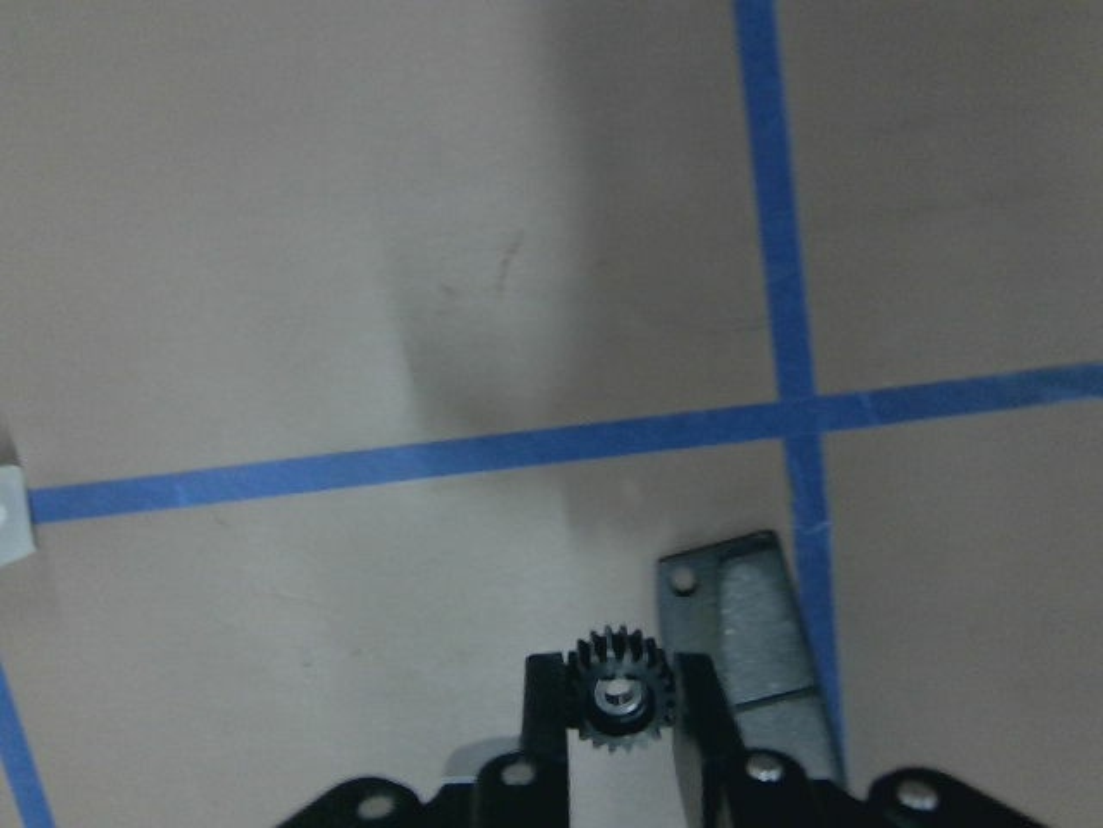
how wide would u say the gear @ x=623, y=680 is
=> 1.8 cm
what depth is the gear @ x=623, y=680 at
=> 14.7 cm
